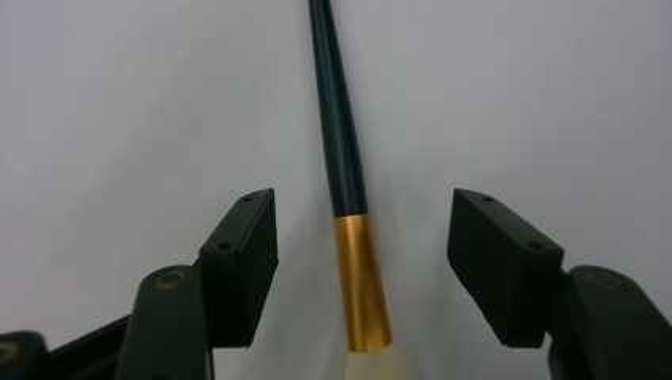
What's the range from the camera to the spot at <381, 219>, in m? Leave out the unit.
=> 0.136
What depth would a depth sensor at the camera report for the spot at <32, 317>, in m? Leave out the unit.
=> 0.145
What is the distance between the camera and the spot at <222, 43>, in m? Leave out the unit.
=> 0.141
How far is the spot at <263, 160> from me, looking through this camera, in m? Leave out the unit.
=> 0.139
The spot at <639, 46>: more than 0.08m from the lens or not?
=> yes
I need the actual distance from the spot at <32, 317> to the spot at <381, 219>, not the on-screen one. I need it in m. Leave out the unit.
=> 0.153
